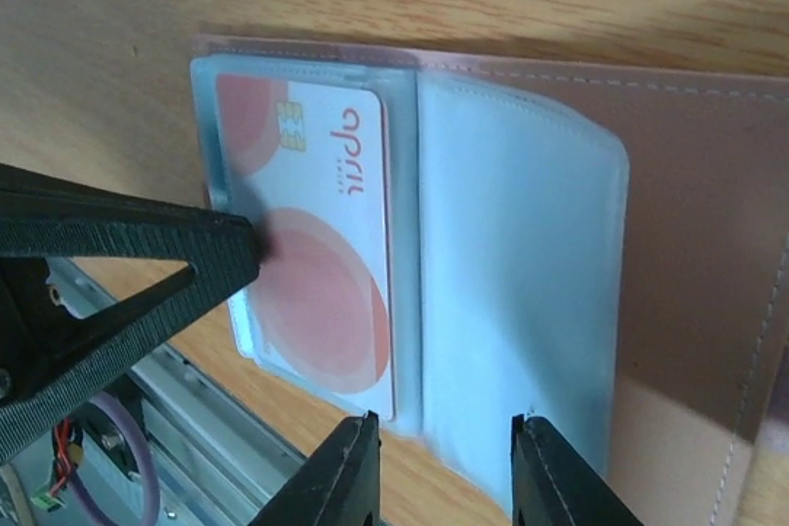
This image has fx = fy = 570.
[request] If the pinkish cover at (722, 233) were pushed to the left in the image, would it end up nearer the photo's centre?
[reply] yes
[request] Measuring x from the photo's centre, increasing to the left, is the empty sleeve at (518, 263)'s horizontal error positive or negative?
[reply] negative
